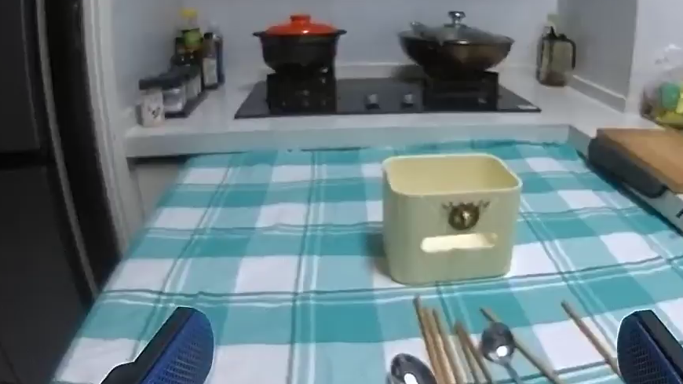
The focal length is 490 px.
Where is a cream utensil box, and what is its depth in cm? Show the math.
Pixel: (448, 210)
Edge pixels: (382, 221), (517, 217)
Size in pixels = √((517 - 382)² + (221 - 217)²) = 135 px
True size ≈ 16.5 cm
Distance from the camera = focal length × true size / size in pixels = 490 × 16.5 / 135 = 59.9 cm
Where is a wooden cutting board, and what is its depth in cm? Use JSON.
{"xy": [671, 156], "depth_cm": 83.9}
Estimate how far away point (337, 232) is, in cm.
71.4
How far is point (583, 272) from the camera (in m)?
0.62
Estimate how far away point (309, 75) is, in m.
1.24
